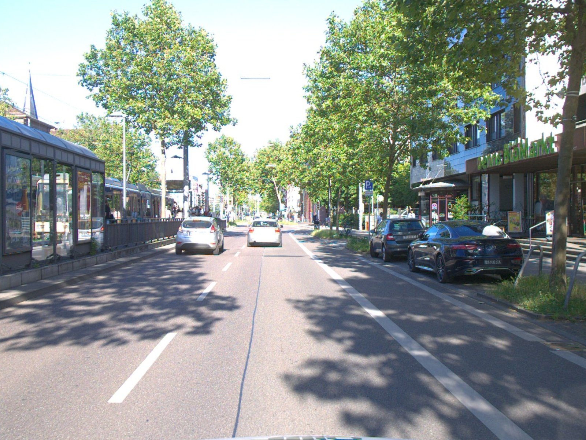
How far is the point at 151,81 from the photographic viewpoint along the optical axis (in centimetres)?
2918

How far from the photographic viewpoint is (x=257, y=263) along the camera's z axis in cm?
1976

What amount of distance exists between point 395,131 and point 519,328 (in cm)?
1629

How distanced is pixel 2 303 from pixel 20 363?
3.76m

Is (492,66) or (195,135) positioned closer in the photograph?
(492,66)

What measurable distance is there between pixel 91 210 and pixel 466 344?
38.5 ft

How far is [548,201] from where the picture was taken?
29.8 meters

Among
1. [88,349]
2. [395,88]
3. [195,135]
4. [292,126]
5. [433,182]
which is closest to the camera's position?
[88,349]

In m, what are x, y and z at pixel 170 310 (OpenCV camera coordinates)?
(-2.02, 1.41, 9.70)

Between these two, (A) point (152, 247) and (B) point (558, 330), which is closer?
(B) point (558, 330)

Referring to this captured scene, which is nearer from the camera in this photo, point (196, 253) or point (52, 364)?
point (52, 364)

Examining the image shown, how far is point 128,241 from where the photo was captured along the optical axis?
2031cm

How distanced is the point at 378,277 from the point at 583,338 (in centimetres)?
788

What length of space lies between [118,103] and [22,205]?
20.2m

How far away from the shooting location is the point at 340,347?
7.16m

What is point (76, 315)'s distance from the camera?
9.02 meters

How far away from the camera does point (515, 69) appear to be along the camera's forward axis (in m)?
12.5

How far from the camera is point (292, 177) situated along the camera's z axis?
160 ft

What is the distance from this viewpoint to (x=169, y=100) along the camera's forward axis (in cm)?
3079

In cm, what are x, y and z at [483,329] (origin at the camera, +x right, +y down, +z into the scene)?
(278, 152, 868)

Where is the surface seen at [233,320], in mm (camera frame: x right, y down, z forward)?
(-897, 1426, 8848)

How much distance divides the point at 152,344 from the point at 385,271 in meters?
11.2

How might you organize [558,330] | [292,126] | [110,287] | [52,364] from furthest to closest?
1. [292,126]
2. [110,287]
3. [558,330]
4. [52,364]
